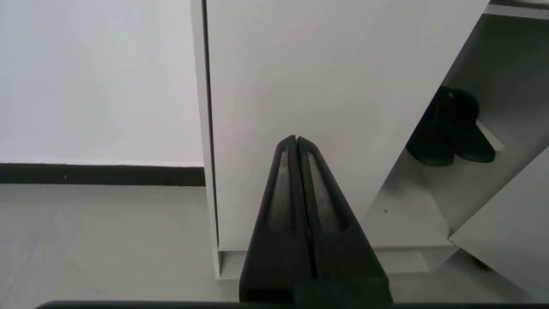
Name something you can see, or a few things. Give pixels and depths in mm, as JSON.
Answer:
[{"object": "floor", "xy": [104, 240], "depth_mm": 610}]

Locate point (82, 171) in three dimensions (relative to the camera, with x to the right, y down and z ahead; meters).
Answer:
(-0.456, 0.032, 0.673)

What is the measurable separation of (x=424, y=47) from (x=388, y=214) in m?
0.416

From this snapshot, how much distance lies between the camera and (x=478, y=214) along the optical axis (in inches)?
19.17

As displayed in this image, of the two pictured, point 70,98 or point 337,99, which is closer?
point 337,99

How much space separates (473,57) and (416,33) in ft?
1.328

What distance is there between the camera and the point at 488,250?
50.1 cm

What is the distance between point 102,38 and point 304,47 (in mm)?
419

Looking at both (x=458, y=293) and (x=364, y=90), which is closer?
(x=364, y=90)

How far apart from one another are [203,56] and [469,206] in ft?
1.800

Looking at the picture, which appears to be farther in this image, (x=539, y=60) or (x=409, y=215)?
(x=409, y=215)

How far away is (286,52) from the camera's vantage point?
0.235 m

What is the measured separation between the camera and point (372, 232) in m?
0.553

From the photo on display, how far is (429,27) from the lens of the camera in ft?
0.767

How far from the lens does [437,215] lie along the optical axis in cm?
59.4

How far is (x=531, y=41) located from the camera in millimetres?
421

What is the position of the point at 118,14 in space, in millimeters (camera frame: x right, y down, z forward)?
(-251, -235, 457)

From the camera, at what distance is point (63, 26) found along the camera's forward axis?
464mm
